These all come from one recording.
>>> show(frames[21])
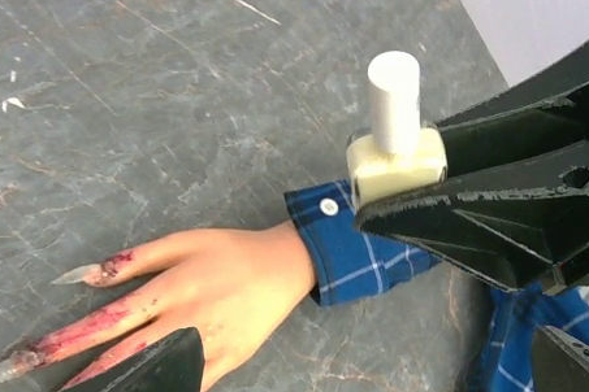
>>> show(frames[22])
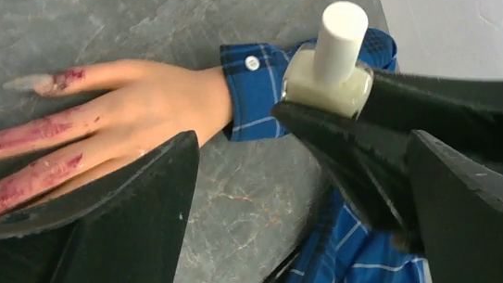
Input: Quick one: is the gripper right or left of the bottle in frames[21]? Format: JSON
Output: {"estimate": "left"}
